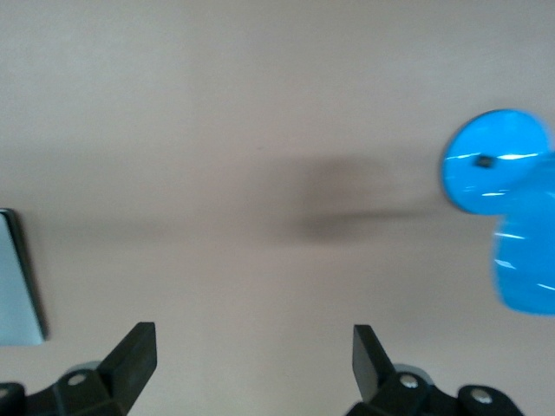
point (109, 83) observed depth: 395 mm.
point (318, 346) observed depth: 524 mm.
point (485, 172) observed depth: 437 mm.
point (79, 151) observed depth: 418 mm.
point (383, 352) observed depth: 124 mm.
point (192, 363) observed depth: 526 mm.
